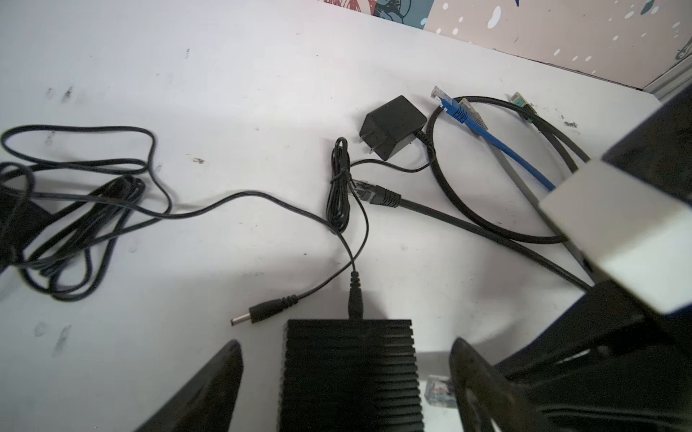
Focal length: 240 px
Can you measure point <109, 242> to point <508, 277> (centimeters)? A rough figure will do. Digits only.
27
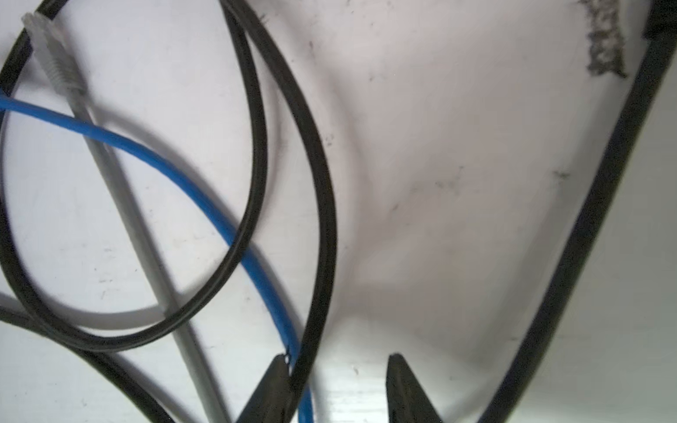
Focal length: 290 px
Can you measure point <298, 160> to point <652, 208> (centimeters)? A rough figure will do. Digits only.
12
